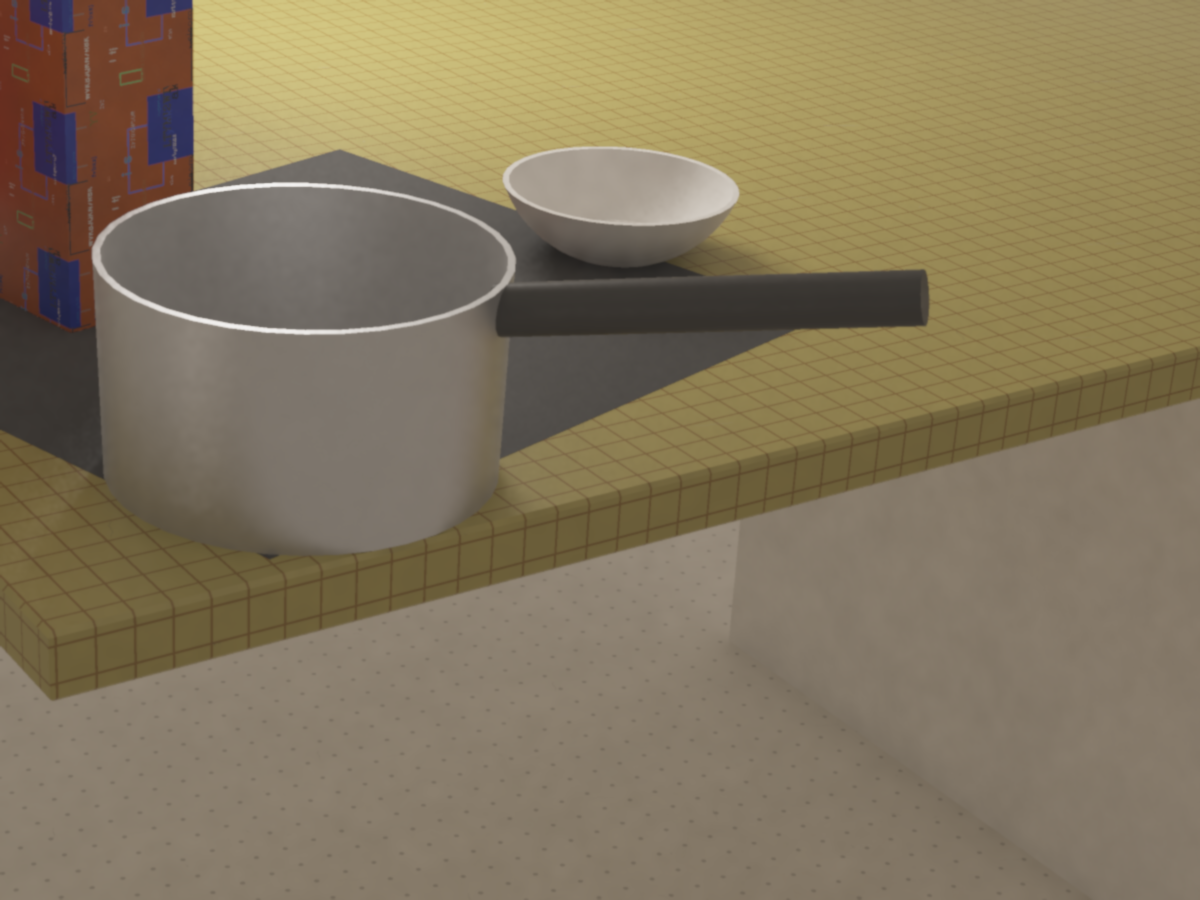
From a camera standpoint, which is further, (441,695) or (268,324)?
(441,695)

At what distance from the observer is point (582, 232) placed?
1279mm

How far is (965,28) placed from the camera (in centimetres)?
177.9

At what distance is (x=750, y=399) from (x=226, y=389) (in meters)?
0.288

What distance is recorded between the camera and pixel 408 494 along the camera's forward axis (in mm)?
1010

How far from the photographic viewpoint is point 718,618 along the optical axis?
8.894 ft

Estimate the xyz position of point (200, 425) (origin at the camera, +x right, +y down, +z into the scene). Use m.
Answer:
(-0.153, -0.009, 0.987)

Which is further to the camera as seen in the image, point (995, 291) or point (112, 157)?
point (995, 291)

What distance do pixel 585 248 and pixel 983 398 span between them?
22.4 cm

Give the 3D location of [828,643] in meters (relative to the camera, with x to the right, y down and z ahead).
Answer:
(0.225, 0.190, 2.528)

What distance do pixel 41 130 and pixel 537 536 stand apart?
308mm

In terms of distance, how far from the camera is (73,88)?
3.759 ft

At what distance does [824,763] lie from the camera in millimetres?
2460

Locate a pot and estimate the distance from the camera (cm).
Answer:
(366,396), 98.1 cm

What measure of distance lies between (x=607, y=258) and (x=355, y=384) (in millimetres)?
341

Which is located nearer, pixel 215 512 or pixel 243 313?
pixel 215 512

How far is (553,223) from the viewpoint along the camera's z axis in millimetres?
1284

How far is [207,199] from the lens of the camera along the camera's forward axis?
109.9cm
